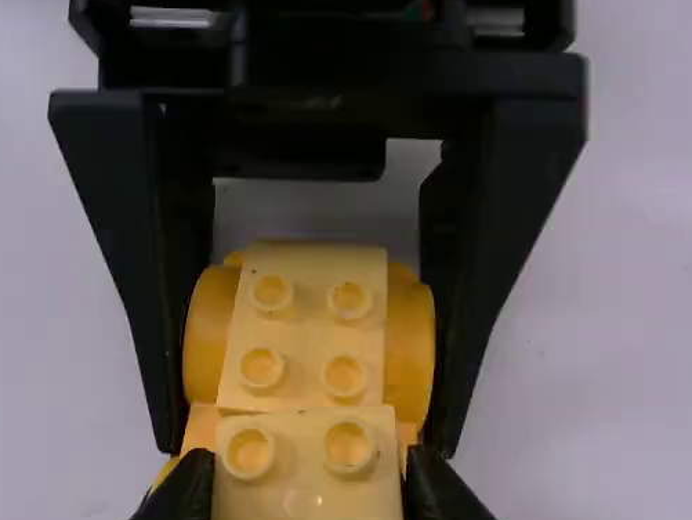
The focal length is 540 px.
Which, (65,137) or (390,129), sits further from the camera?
(390,129)

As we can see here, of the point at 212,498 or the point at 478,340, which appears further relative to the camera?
the point at 478,340

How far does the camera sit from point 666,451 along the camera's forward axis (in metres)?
0.14

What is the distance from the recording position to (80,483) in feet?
0.42

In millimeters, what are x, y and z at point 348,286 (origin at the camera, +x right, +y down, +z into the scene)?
(0, 6, 115)

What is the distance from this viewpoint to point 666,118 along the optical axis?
8.05 inches

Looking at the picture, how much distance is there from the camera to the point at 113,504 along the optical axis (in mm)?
127

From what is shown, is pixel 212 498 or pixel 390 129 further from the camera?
pixel 390 129

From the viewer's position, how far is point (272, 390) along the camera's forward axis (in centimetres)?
10.2

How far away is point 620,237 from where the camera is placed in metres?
0.18

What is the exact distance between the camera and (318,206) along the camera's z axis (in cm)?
17.7

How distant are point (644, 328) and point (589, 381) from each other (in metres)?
0.03

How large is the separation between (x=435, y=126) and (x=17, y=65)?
0.18 meters

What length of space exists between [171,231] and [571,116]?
3.23 inches

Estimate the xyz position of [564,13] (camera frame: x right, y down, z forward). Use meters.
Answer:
(0.043, -0.048, 0.110)

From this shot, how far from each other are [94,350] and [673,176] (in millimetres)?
194

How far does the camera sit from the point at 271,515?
3.32 inches
